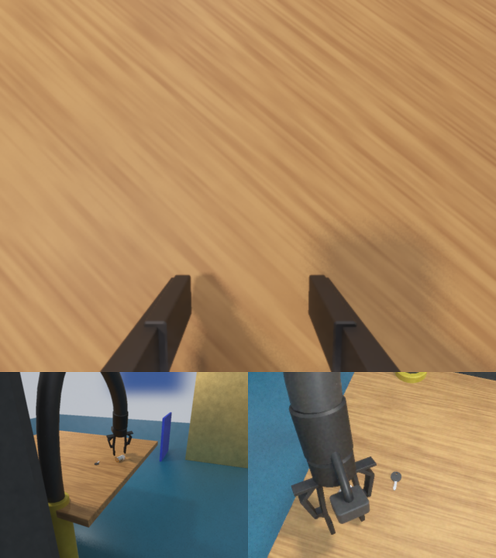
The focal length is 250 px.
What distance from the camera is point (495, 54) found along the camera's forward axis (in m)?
0.178

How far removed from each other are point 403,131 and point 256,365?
15.6 cm

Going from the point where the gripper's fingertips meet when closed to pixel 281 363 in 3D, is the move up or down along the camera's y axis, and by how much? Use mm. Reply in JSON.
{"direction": "down", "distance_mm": 37}

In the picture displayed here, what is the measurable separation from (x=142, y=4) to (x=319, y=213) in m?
0.179

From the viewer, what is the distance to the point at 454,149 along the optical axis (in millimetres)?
155

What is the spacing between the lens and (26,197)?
130 millimetres

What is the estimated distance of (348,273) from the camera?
13.1cm

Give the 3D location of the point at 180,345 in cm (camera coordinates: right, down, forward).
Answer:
(-3.1, 7.5, 11.7)

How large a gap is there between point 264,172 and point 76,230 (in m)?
0.103

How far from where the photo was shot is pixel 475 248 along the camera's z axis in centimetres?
13.9

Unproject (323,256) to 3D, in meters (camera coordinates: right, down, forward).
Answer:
(0.040, 0.037, 0.132)

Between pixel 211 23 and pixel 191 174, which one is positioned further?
pixel 211 23

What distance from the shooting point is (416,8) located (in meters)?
0.185

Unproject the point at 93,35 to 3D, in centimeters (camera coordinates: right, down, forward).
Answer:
(-9.9, -9.6, 15.9)

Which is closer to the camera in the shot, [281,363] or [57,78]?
[281,363]

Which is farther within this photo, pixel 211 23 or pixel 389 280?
pixel 211 23

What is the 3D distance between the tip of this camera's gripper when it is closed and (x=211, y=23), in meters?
0.170

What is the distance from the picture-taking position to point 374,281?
131 millimetres

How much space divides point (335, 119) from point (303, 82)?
0.032 m

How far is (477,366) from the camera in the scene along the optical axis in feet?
0.405

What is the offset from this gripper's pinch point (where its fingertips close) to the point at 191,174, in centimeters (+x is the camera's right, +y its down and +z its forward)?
(-3.2, -5.3, 3.1)

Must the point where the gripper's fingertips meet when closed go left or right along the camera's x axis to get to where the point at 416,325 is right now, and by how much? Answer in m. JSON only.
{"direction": "right", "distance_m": 0.084}

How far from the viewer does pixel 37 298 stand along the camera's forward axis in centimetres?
11.8

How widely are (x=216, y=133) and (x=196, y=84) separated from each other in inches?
1.40

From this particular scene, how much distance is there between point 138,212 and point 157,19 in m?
0.130
